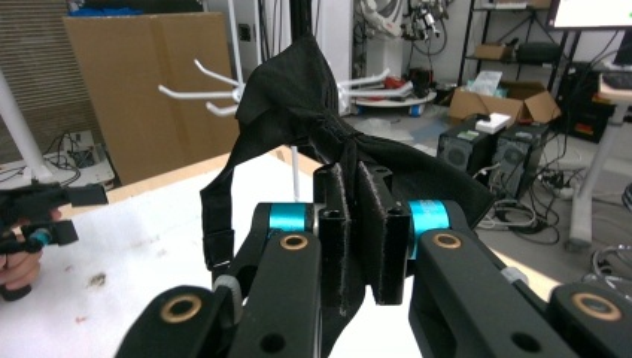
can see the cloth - 1.
